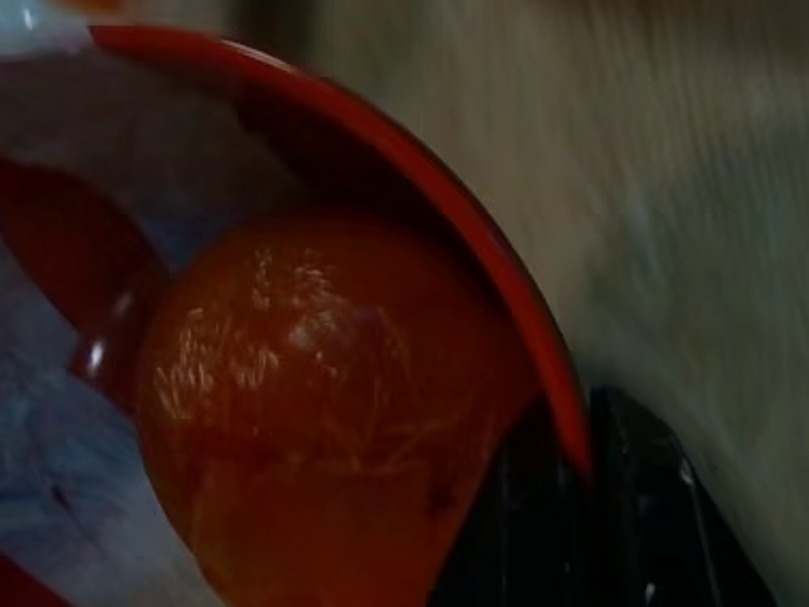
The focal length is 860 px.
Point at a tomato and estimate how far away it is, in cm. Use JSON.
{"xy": [332, 381], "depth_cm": 11.9}
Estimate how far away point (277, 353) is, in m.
0.12
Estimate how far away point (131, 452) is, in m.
0.16
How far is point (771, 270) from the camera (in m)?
0.17
